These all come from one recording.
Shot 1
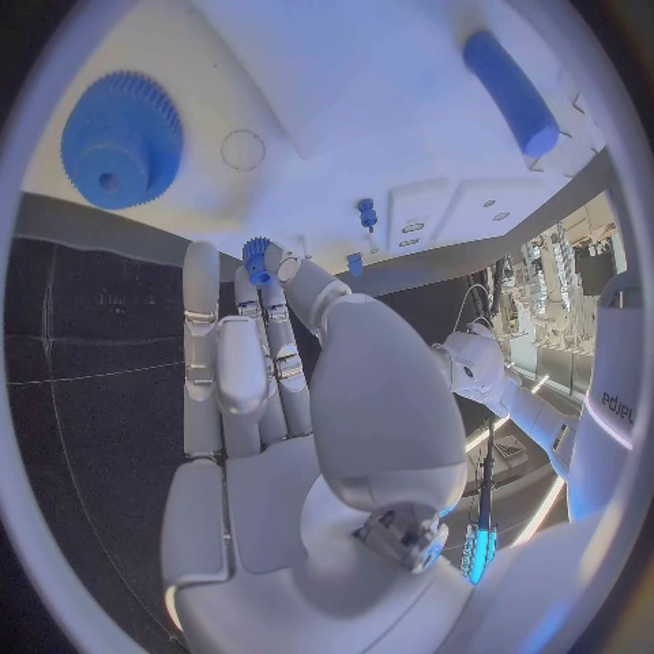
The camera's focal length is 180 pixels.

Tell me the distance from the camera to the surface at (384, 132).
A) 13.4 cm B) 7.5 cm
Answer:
B) 7.5 cm
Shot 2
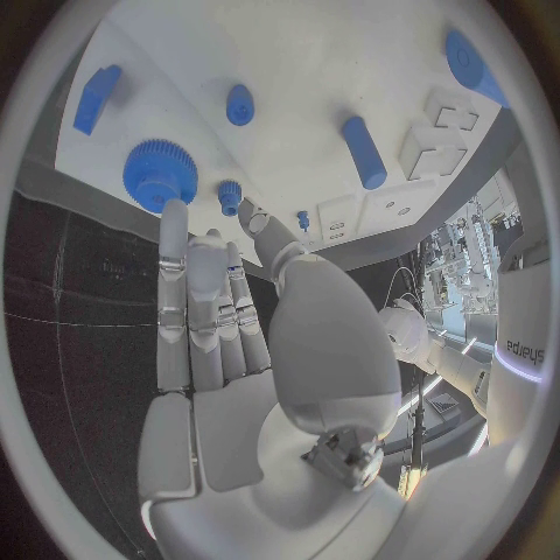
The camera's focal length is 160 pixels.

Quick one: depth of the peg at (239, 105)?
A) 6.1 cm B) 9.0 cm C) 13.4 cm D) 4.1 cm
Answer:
A) 6.1 cm
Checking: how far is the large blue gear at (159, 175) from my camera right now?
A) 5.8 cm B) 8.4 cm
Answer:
B) 8.4 cm
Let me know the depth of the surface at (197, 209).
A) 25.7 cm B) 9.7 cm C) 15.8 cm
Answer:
C) 15.8 cm
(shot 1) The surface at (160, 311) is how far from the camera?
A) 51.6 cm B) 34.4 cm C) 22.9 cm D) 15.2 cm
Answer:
A) 51.6 cm
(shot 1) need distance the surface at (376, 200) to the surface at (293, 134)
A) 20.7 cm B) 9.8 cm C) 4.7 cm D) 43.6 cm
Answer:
B) 9.8 cm
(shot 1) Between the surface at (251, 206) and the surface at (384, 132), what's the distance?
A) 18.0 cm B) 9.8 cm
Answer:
B) 9.8 cm
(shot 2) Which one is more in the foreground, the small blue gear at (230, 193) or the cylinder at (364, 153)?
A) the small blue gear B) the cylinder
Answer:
B) the cylinder
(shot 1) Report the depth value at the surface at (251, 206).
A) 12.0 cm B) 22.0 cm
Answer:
A) 12.0 cm
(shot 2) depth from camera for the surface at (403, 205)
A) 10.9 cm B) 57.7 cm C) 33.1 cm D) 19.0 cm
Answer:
D) 19.0 cm
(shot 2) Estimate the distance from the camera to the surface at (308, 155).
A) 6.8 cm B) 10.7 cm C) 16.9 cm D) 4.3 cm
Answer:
B) 10.7 cm
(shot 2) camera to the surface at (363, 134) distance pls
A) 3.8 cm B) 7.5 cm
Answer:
B) 7.5 cm
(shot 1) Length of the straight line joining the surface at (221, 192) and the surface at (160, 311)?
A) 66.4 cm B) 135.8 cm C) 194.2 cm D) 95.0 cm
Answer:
A) 66.4 cm
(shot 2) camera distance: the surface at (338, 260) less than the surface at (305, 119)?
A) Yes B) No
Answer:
B) No
